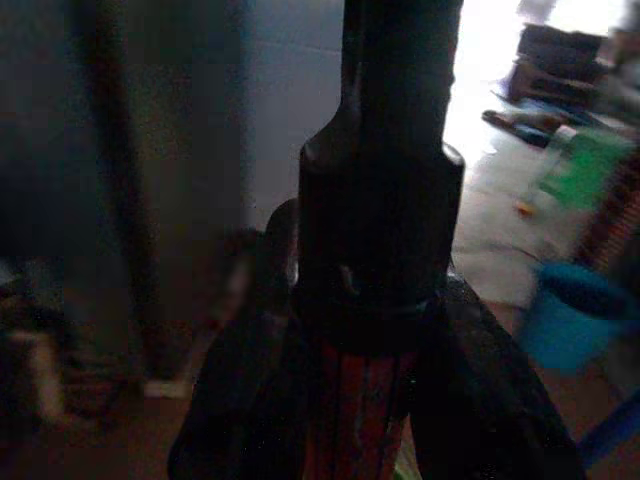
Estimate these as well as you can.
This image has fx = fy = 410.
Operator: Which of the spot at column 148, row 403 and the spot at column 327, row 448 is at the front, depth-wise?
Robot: the spot at column 327, row 448
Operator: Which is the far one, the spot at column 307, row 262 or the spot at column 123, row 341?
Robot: the spot at column 123, row 341
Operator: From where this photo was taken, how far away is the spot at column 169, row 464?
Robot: about 2.3 in
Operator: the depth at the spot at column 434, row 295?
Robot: about 2.5 in
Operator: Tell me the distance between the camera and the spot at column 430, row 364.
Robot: about 2.6 in
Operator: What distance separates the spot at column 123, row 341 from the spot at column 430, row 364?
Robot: about 33.9 in
